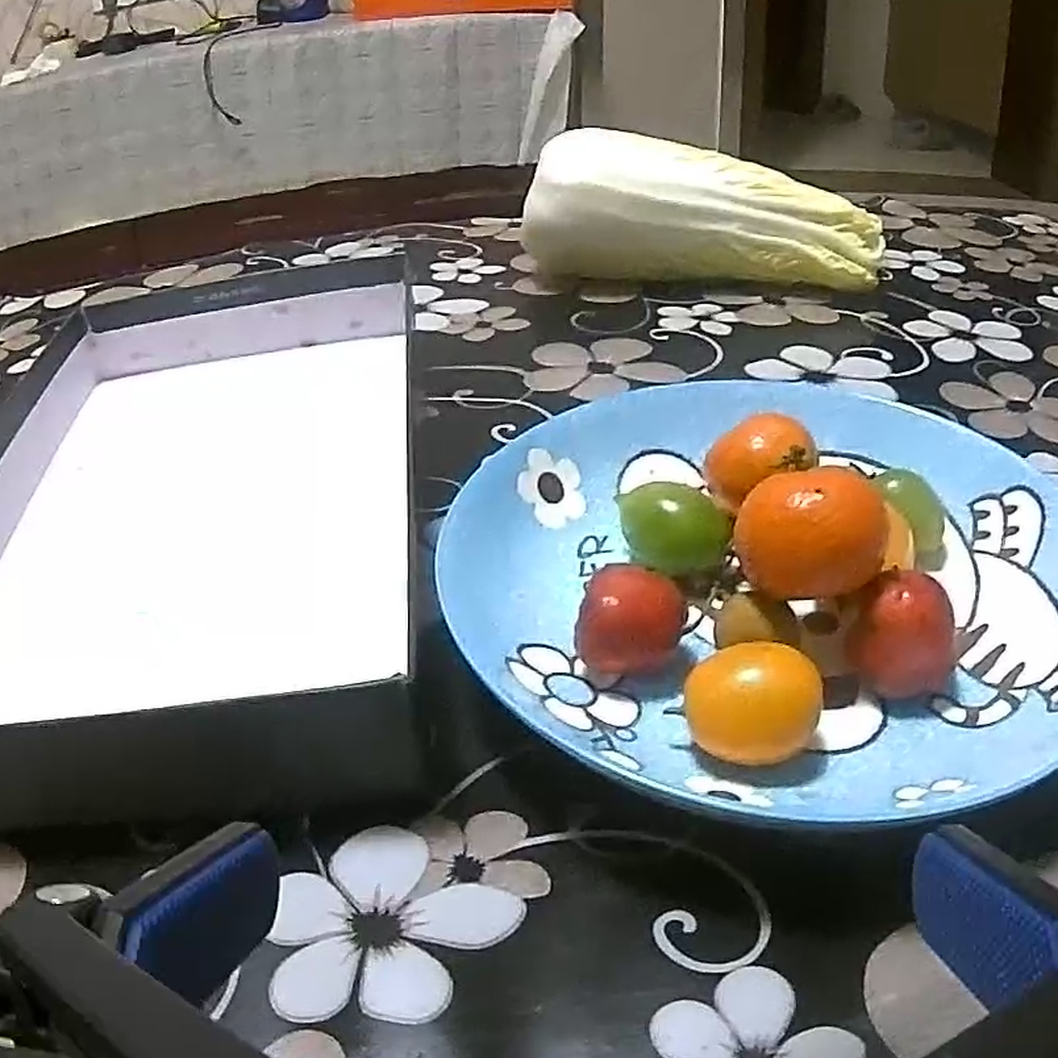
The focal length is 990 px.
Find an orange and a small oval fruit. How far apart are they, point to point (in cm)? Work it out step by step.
Orange: at (815, 532), depth ≈ 25.0 cm
Small oval fruit: at (749, 698), depth ≈ 23.8 cm
Gap in the image plane ≈ 4.6 cm
Depth gap = 25.0 - 23.8 = 1.2 cm
Distance = sqrt(gap in the image plane^2 + depth gap^2) = sqrt(4.6^2 + 1.2^2) = 4.8 cm
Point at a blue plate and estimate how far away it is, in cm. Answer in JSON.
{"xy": [1028, 567], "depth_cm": 30.1}
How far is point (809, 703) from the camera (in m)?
0.241
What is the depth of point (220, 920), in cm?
11.8
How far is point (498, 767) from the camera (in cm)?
25.7
